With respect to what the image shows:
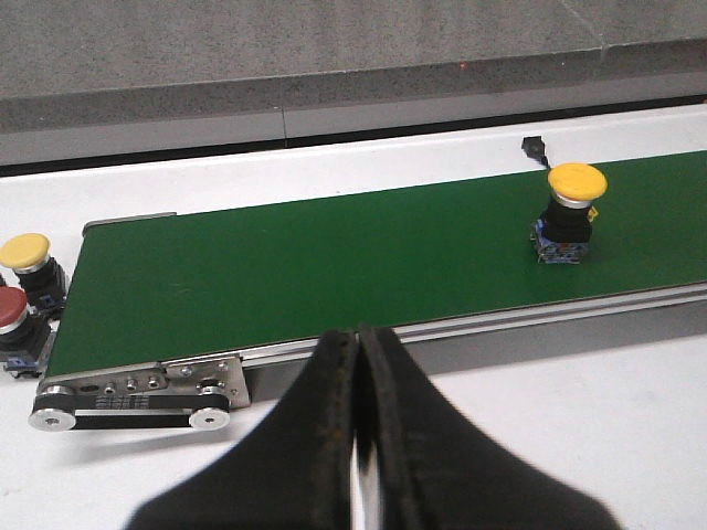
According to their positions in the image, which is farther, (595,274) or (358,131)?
(358,131)

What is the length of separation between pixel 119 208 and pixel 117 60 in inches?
6.82

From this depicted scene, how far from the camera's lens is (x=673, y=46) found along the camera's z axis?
620 millimetres

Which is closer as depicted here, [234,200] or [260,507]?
[260,507]

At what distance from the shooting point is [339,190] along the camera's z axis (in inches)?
23.47

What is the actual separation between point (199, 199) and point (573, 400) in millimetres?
413

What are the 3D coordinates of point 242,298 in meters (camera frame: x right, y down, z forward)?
(-0.083, 0.043, 0.404)

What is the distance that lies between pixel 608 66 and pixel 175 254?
0.522 metres

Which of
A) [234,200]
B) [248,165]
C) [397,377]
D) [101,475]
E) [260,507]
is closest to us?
[260,507]

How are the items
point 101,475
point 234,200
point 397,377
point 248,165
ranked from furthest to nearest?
1. point 248,165
2. point 234,200
3. point 101,475
4. point 397,377

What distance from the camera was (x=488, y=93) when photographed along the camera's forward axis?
2.092 ft

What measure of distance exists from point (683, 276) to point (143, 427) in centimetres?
40.4

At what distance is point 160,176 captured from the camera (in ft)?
2.038

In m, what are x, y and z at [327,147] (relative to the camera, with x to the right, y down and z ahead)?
(-0.033, -0.113, 0.655)

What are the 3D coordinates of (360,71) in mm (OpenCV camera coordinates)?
(7, -185, 592)

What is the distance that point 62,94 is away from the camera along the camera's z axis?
56.8 centimetres

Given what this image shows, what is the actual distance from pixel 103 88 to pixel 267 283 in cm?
31.8

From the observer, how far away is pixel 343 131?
0.656m

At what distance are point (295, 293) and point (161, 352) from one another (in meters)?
0.101

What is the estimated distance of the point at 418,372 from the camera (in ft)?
0.304

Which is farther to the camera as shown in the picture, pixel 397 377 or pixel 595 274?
pixel 595 274

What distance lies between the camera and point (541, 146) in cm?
62.2

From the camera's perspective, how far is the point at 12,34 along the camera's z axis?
0.672 m
